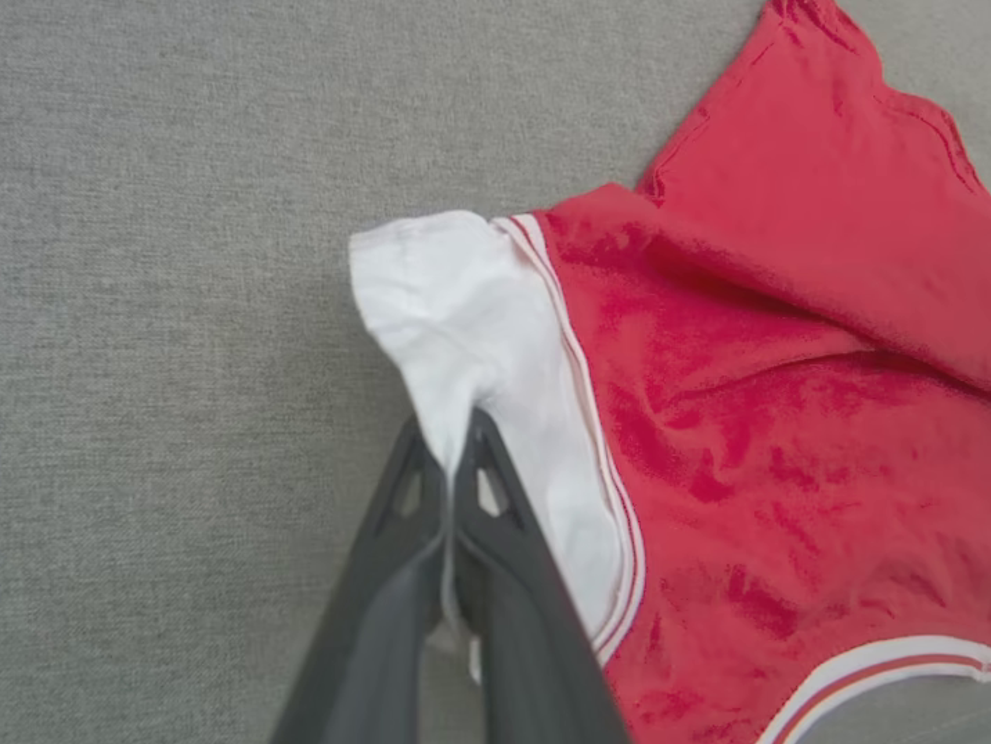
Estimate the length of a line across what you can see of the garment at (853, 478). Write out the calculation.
Actual size ~ 24.6 cm
Opposite edges: (645, 170), (990, 681)
Size in pixels = sqrt((990 - 645)**2 + (681 - 170)**2) = 617 px
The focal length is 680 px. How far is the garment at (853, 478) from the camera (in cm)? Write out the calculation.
Distance from the camera = focal length * actual size / size in pixels = 680 * 24.6 / 617 = 27.1 cm
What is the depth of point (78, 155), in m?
0.199
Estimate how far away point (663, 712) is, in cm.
21.2
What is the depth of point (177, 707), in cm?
17.4
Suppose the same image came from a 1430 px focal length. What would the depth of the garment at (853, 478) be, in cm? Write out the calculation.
Distance from the camera = focal length * actual size / size in pixels = 1430 * 24.6 / 617 = 57.0 cm
